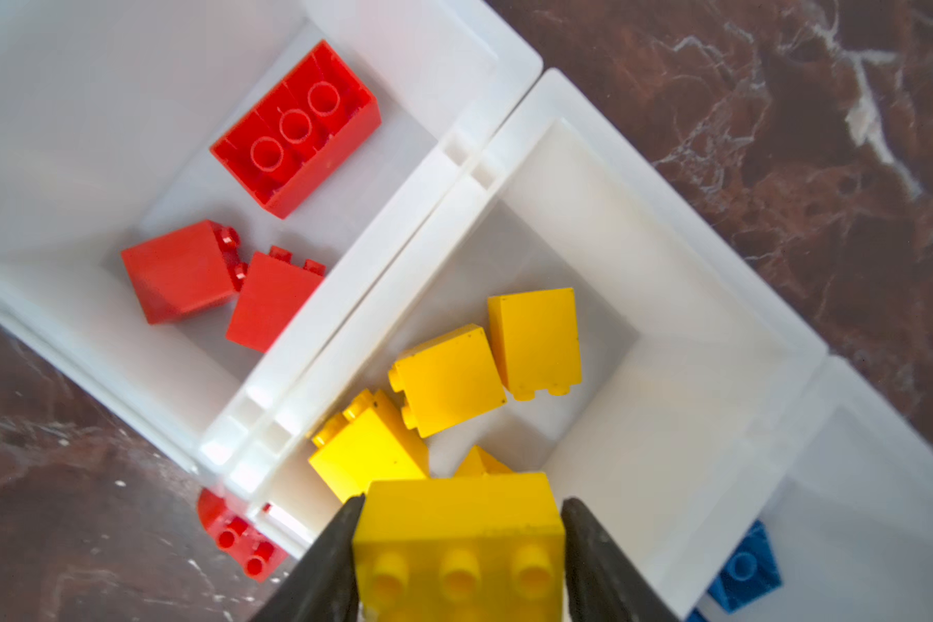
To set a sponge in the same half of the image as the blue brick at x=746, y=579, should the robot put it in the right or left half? right
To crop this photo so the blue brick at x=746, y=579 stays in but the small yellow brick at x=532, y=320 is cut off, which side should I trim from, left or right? left
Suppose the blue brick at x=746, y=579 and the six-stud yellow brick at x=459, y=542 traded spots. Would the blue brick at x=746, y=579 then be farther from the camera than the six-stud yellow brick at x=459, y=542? no
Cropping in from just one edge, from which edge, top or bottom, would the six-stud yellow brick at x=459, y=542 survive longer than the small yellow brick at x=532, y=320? top
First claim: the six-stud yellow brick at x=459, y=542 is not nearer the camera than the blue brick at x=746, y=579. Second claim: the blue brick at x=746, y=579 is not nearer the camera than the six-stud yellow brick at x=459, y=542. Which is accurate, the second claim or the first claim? the second claim
